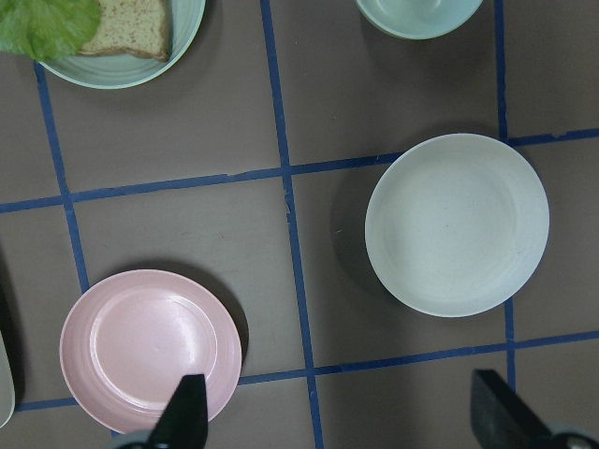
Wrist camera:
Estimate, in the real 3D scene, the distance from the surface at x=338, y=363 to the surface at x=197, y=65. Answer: 37.4 cm.
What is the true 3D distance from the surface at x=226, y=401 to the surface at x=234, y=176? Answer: 25.9 cm.
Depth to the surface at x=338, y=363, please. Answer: 52.1 cm.
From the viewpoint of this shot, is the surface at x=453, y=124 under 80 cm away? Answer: Yes.
